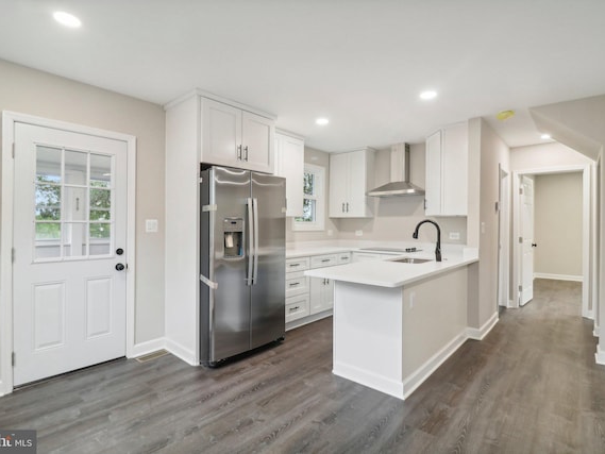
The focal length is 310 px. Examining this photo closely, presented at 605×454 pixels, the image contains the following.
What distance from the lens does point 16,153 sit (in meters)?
2.39

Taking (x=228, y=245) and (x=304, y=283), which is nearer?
(x=228, y=245)

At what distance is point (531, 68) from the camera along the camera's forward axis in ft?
7.88

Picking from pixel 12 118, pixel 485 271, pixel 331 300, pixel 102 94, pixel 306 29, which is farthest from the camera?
pixel 331 300

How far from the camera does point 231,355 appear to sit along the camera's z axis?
9.54 ft

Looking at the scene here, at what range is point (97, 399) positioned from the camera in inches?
90.1

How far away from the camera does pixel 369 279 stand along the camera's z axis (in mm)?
2210

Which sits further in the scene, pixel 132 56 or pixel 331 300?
pixel 331 300

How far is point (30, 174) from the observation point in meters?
2.46

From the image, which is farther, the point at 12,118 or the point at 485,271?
the point at 485,271

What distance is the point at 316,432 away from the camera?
193 cm

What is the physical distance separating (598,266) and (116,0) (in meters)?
4.84

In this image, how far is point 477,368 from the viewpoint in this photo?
2794 millimetres

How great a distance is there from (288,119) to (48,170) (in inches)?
92.4

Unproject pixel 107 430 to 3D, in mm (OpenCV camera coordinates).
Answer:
(-1213, 1267, 1950)

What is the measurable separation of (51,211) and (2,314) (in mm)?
833

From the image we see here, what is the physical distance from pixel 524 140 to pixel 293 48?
12.8 feet

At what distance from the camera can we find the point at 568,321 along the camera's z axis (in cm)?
414

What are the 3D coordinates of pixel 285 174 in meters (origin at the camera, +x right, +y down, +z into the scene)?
(-0.23, -0.70, 4.18)

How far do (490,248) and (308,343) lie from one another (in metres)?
2.55

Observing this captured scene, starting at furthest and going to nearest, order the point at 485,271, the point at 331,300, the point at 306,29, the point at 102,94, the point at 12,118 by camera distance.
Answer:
the point at 331,300 → the point at 485,271 → the point at 102,94 → the point at 12,118 → the point at 306,29

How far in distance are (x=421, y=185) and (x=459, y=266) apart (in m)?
1.92

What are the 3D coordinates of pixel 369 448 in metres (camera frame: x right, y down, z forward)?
(0.38, 1.27, 1.79)
